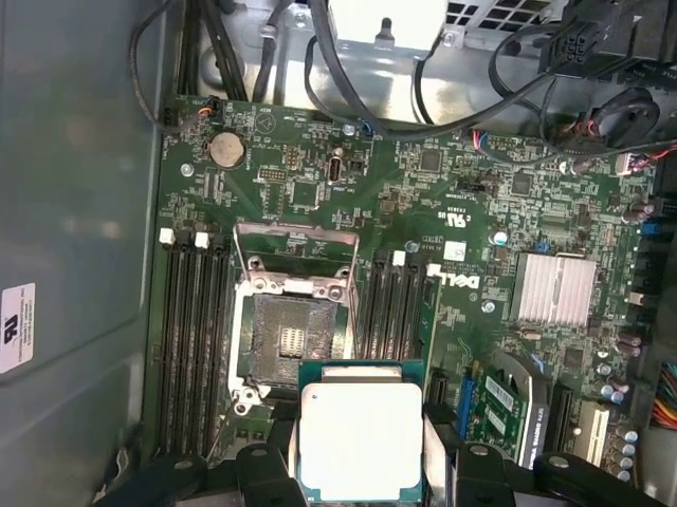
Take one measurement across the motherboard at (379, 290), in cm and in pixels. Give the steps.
True size: about 30.7 cm
Edge pixels: (152, 277), (630, 306)
Apparent size = sqrt((630 - 152)^2 + (306 - 277)^2) = 479 px
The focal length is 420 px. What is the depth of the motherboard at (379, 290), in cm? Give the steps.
Depth = focal length * true size / apparent size = 420 * 30.7 / 479 = 26.9 cm
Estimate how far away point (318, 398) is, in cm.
14.2
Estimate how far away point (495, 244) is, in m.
0.264
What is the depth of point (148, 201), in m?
0.249
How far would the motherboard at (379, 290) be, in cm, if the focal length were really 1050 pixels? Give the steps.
Depth = focal length * true size / apparent size = 1050 * 30.7 / 479 = 67.3 cm
